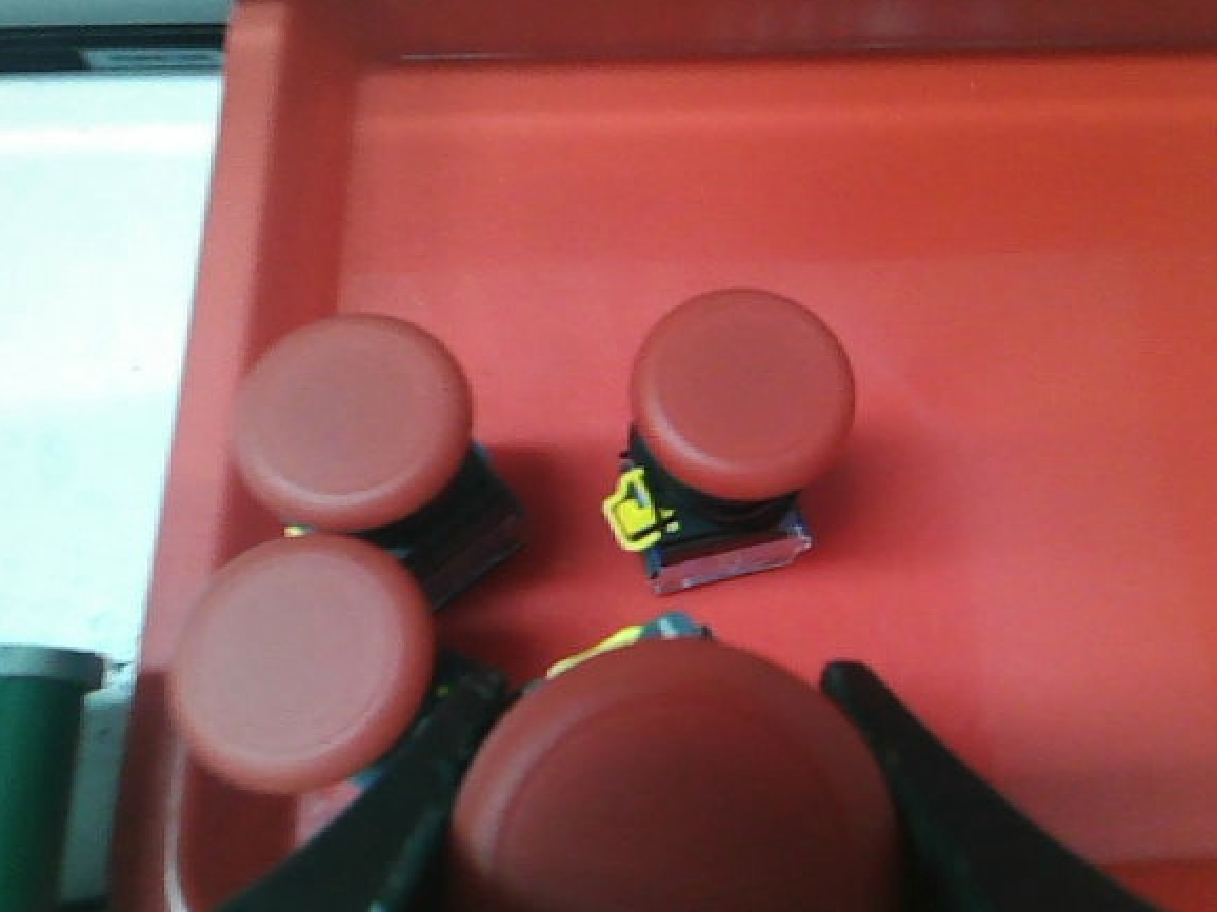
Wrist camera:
The red button @ (x=740, y=384) and the red tray @ (x=1068, y=258): which one is nearer to the camera?
The red button.

Could you tell me the width of the red button @ (x=740, y=384) (centimeters)?
3.7 cm.

